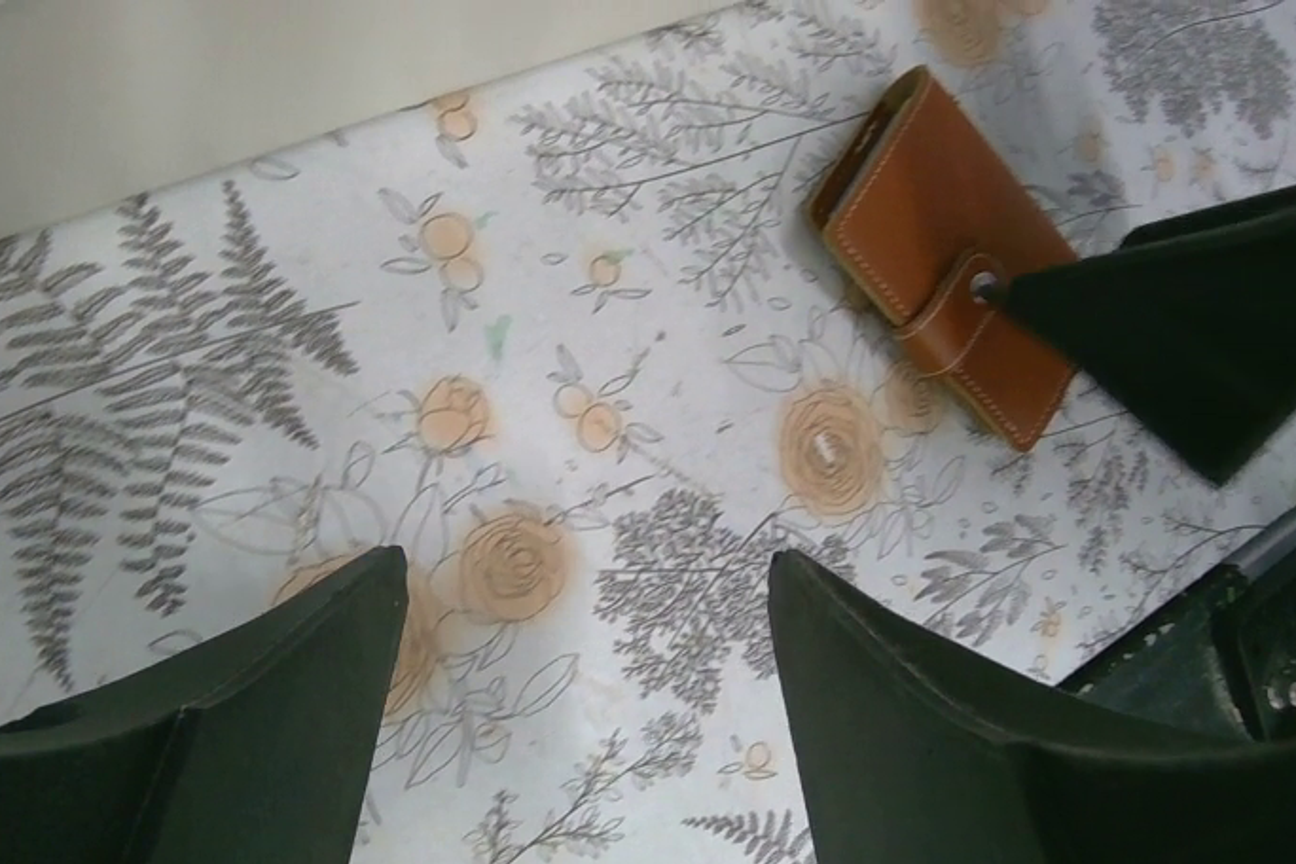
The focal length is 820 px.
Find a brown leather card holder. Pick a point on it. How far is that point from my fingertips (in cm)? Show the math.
Where the fingertips would meet: at (589, 566), depth ≈ 14.9 cm
Brown leather card holder: at (935, 226), depth ≈ 24.2 cm
Forward = object depth - fingertip depth = 24.2 - 14.9 = 9.3 cm
Right of the fingertips ≈ 10.2 cm
Down from the fingertips ≈ -9.0 cm
Straight-line distance = √(forward² + right² + down²) = √(9.3² + 10.2² + (-9.0)²) = 16.5 cm
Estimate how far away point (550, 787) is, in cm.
20.0
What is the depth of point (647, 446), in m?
0.218
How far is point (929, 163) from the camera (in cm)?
24.2
